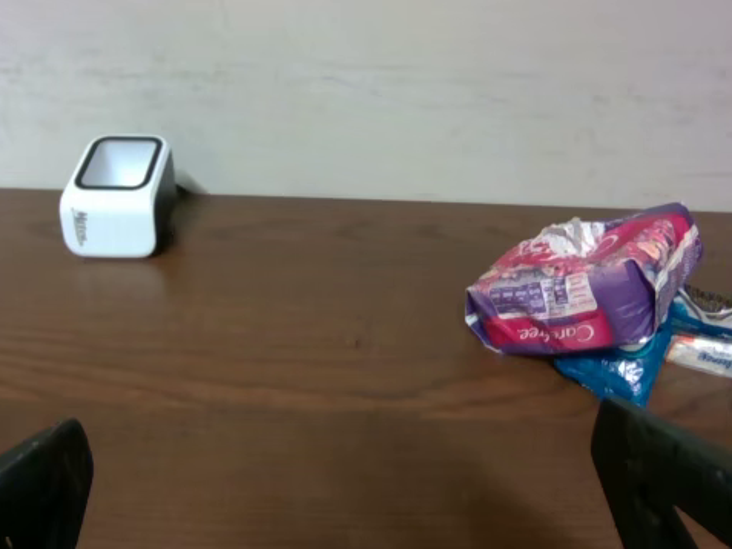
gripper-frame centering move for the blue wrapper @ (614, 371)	0.19 m right, then 0.13 m down
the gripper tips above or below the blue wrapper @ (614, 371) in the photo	below
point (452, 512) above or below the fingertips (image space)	below
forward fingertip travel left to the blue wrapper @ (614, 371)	0.20 m
